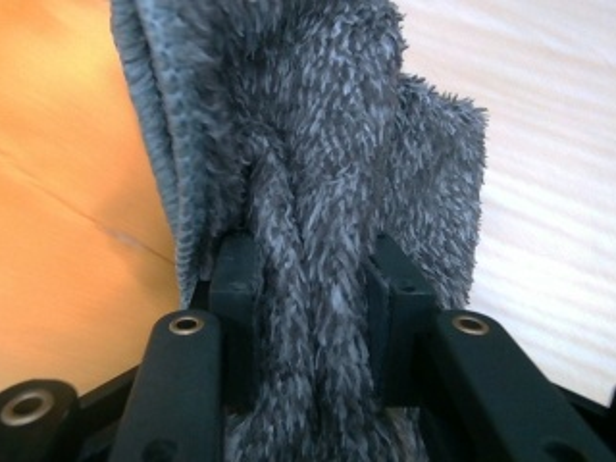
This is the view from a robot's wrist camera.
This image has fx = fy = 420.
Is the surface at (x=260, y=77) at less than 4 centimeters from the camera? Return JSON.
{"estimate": false}
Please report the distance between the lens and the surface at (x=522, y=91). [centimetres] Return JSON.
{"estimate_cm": 24.2}
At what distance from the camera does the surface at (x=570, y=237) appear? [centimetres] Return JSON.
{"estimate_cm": 20.5}
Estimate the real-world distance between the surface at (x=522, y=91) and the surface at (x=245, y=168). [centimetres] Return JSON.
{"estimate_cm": 20.5}
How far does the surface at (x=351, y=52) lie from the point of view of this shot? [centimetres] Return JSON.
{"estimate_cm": 9.7}
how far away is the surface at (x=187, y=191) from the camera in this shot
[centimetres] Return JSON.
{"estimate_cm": 8.8}
